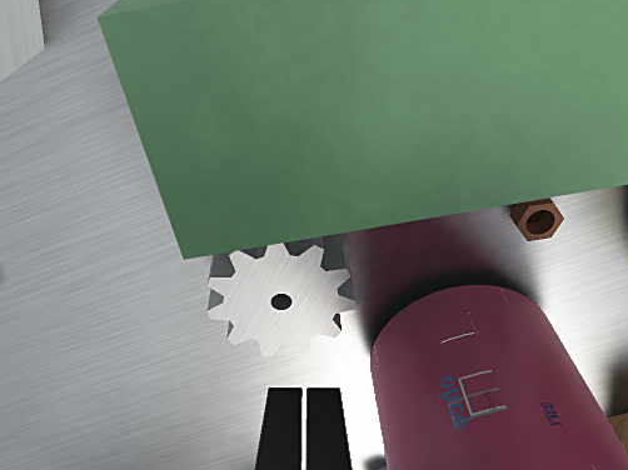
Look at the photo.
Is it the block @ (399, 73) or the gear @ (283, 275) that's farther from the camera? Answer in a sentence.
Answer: I think the gear.
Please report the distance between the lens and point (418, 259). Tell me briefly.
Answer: Estimated at 7.5 in.
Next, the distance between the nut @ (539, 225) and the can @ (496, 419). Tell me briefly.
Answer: Best guess: 2.6 in.
